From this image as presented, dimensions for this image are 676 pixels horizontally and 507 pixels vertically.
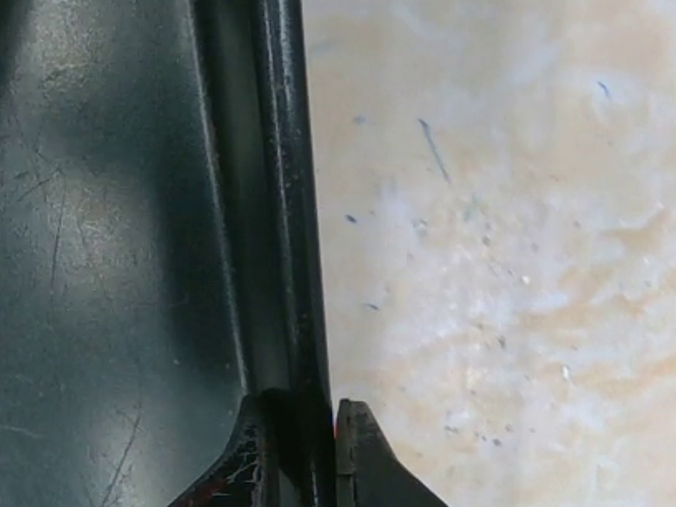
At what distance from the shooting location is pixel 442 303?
27.3cm

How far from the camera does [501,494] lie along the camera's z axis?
0.289m

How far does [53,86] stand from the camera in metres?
0.222

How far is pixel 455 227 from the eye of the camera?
10.58 inches

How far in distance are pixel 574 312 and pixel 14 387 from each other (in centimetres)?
20.6

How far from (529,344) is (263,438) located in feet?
0.611

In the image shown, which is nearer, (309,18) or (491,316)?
(309,18)

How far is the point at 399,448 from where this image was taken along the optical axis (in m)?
0.282

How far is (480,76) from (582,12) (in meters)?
0.043

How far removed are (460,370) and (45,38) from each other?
0.185m

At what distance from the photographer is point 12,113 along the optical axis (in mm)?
223

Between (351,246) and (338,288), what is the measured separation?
16 mm

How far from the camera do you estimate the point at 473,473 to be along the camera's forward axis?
0.287 m

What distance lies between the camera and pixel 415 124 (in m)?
0.261

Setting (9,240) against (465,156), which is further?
(465,156)

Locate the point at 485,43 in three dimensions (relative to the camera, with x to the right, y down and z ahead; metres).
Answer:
(0.052, -0.074, 0.258)

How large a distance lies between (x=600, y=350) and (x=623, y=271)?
0.033m

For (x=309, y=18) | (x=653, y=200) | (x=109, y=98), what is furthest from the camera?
(x=653, y=200)

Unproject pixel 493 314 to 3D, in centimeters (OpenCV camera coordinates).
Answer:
(6.0, 2.4, 27.6)

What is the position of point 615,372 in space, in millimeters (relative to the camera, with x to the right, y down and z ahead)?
(112, 48, 284)

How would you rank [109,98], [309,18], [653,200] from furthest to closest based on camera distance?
[653,200], [309,18], [109,98]

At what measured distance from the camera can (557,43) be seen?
0.855ft
